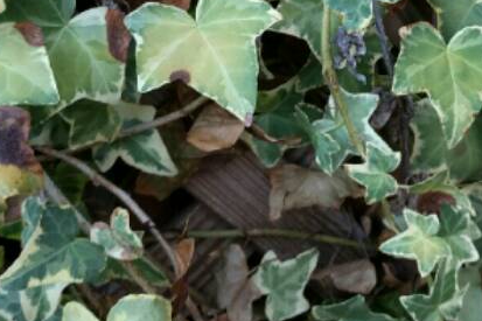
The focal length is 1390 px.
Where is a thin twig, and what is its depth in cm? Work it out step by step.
Position in the image: (149, 124)
Edges: (57, 154), (207, 100)
Span in pixels = √((207 - 57)² + (154 - 100)²) = 159 px
True span ≈ 7.5 cm
Depth = focal length × true span / span in pixels = 1390 × 7.5 / 159 = 65.6 cm
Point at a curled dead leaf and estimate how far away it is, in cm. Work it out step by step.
Position in the image: (215, 130)
Edges: (187, 137), (242, 123)
Span in pixels = √((242 - 187)² + (137 - 123)²) = 57 px
True span ≈ 2.7 cm
Depth = focal length × true span / span in pixels = 1390 × 2.7 / 57 = 65.8 cm
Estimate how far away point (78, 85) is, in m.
0.608
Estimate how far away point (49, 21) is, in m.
0.605
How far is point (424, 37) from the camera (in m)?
0.630
